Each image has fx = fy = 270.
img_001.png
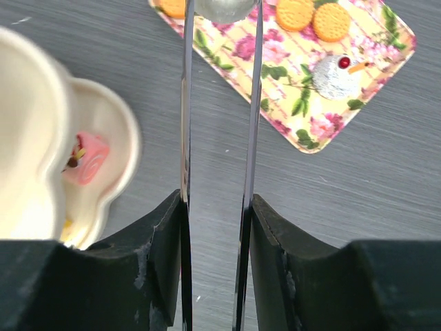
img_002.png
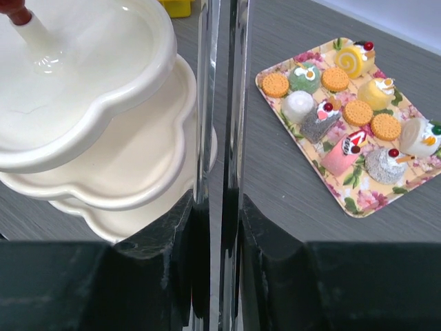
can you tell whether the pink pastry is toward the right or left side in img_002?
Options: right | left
right
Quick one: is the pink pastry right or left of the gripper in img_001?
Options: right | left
left
